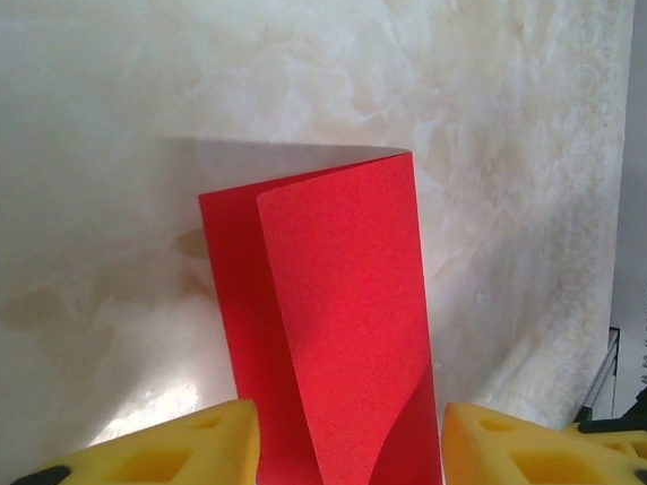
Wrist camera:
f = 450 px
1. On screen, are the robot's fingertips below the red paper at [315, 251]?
Yes.
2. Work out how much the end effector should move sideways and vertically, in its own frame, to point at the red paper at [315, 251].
It's 0.009 m left and 0.026 m up.
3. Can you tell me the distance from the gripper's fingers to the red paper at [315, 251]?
Estimated at 0.041 m.
